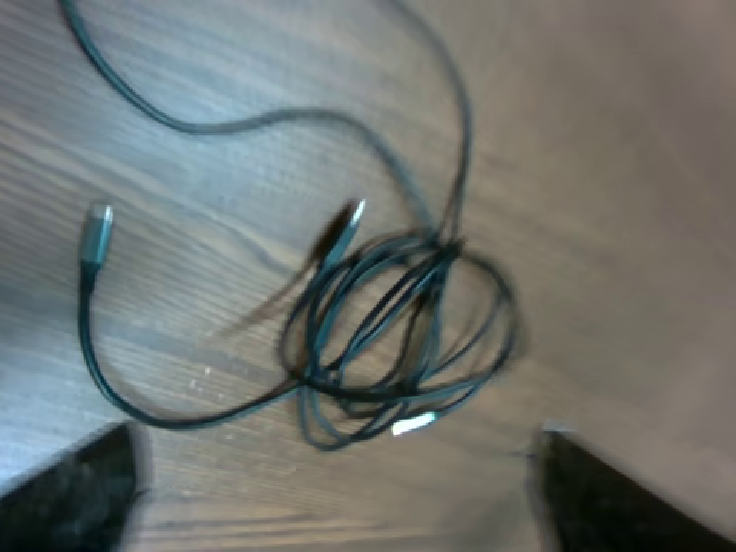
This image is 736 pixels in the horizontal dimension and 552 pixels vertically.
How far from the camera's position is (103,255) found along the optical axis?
0.782ft

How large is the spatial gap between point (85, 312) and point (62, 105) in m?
0.098

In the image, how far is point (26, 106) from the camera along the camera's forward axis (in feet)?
0.691

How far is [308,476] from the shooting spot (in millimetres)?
340

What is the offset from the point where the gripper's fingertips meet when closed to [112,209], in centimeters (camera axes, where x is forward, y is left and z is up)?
(14.3, 12.0, 6.7)

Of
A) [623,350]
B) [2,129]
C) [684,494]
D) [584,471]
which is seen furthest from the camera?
[684,494]

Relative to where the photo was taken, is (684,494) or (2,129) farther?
(684,494)

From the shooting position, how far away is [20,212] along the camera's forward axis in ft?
0.718

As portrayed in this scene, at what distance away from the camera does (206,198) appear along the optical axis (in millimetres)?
259

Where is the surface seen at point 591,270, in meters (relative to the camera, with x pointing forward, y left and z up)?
(0.440, -0.193, 0.005)

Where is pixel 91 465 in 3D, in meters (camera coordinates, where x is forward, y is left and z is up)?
(0.073, 0.042, -0.029)

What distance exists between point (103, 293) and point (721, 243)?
59.1 cm

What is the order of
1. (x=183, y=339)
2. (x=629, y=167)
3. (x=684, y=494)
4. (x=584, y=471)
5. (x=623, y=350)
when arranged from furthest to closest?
(x=684, y=494) → (x=623, y=350) → (x=629, y=167) → (x=183, y=339) → (x=584, y=471)

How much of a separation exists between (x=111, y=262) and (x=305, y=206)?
0.109m

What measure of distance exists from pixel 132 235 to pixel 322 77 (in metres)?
0.133

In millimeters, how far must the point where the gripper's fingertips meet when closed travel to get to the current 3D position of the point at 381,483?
308

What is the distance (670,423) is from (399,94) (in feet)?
1.706

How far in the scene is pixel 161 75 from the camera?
0.770 ft

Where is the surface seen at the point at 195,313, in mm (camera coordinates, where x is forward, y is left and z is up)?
(272, 96, -21)

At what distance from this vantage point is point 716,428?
657 mm

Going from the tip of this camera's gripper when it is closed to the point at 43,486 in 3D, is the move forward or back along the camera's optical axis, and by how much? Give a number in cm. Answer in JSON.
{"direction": "back", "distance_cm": 3.0}

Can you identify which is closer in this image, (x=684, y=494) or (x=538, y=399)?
(x=538, y=399)

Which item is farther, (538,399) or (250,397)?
(538,399)

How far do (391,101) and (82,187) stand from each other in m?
0.178

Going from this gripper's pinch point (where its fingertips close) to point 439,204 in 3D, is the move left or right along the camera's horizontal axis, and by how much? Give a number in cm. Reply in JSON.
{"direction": "right", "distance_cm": 5.3}

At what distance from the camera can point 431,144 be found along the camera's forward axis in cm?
32.3

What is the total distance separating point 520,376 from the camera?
0.428m
